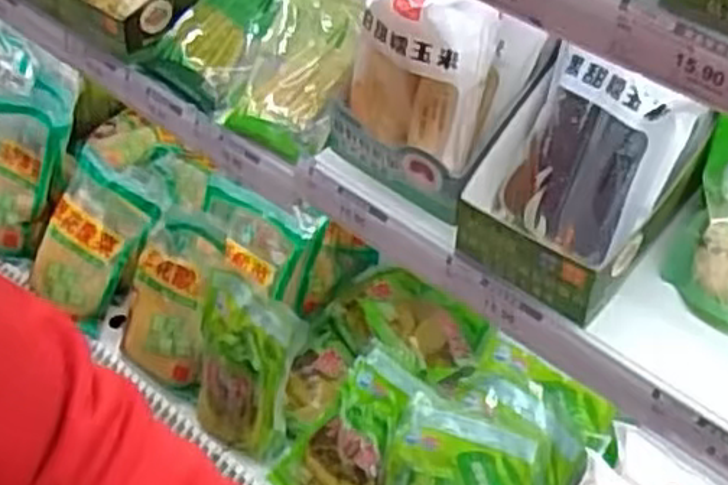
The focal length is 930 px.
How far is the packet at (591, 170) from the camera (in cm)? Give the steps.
Edge pixels: (644, 77), (560, 254)
True size ≈ 16.6 cm
Apparent size = √((644 − 560)² + (254 − 77)²) = 196 px
Depth = focal length × true size / apparent size = 930 × 16.6 / 196 = 78.8 cm
